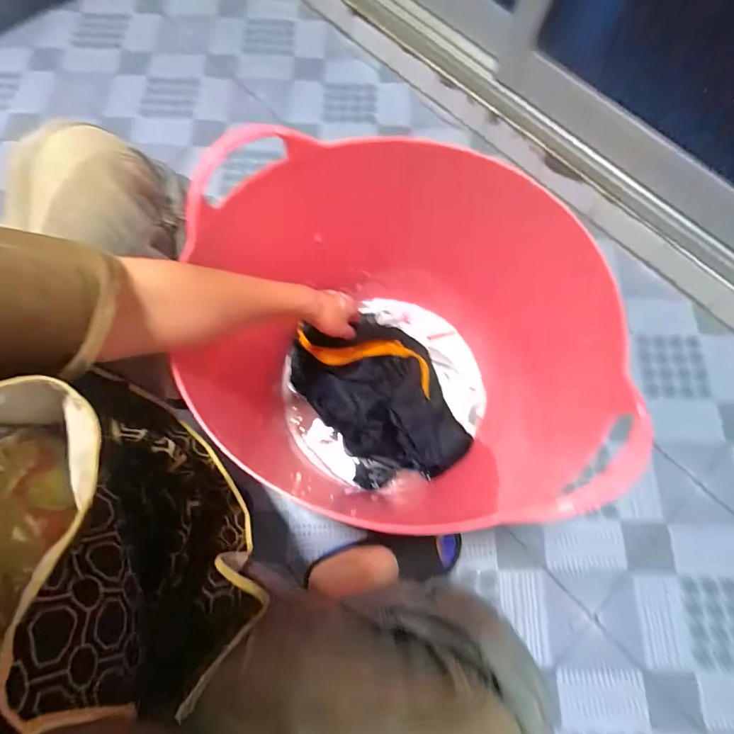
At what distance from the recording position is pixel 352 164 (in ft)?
1.61

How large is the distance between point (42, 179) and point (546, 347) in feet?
2.15

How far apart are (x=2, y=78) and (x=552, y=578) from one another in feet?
4.90

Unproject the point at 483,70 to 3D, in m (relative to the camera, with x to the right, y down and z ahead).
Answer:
(0.236, -0.601, 0.811)

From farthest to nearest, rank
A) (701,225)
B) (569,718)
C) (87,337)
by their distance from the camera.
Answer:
(701,225) → (569,718) → (87,337)

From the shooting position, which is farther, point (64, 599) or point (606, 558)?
point (606, 558)

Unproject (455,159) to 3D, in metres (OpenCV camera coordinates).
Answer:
(0.109, -0.255, 0.493)

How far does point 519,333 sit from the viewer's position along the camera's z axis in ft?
2.22

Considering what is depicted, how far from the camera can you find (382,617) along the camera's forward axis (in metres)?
0.28

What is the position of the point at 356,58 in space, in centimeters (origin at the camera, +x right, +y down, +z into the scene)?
(-2.5, -73.6, 95.5)

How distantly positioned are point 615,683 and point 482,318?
57.7 centimetres

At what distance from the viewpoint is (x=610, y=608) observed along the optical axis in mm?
608

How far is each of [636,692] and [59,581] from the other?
2.416ft

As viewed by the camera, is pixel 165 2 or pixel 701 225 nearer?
pixel 701 225

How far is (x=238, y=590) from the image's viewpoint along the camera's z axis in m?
0.34

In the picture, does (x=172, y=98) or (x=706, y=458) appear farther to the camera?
(x=172, y=98)

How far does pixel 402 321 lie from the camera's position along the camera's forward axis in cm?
72.5

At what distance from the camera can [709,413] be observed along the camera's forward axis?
69.9cm

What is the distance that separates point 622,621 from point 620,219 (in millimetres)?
716

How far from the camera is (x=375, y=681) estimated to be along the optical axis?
0.25 metres

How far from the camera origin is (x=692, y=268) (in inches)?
29.72

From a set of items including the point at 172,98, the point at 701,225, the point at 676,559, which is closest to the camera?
the point at 676,559

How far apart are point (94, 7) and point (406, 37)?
0.77 metres
